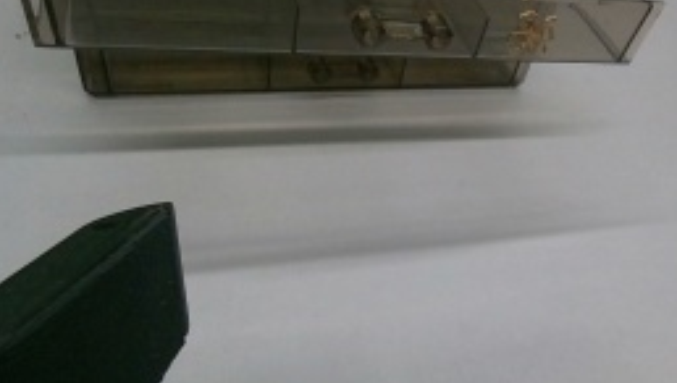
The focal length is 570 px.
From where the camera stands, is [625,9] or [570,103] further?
[570,103]

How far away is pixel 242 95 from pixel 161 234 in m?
0.215

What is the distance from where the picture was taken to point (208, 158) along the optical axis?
26.3cm

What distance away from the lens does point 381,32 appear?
0.664 ft

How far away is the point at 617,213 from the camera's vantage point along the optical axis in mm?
270

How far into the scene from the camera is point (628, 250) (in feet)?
0.830

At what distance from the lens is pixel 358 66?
0.992ft

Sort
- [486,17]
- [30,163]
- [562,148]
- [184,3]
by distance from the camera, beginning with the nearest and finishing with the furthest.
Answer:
[184,3], [486,17], [30,163], [562,148]

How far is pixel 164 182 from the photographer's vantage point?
251 mm

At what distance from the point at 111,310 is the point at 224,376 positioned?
0.125 metres

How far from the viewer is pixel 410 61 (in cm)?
30.4

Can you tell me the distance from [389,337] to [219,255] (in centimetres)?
7.3

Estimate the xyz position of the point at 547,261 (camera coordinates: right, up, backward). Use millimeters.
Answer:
(93, -31, -243)

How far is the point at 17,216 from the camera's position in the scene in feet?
0.754

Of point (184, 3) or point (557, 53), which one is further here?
point (557, 53)

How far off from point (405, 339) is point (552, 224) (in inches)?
3.91

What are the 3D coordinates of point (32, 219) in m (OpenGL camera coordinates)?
(-0.112, -0.011, -0.230)

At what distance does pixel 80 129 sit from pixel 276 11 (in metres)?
0.119

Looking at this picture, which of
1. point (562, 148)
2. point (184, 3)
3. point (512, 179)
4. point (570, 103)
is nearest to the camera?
point (184, 3)

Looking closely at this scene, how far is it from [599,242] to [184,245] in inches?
7.20

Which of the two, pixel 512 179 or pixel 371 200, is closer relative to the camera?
pixel 371 200

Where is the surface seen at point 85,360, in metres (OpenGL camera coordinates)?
(-0.030, -0.020, -0.071)

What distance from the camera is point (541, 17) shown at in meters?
0.213
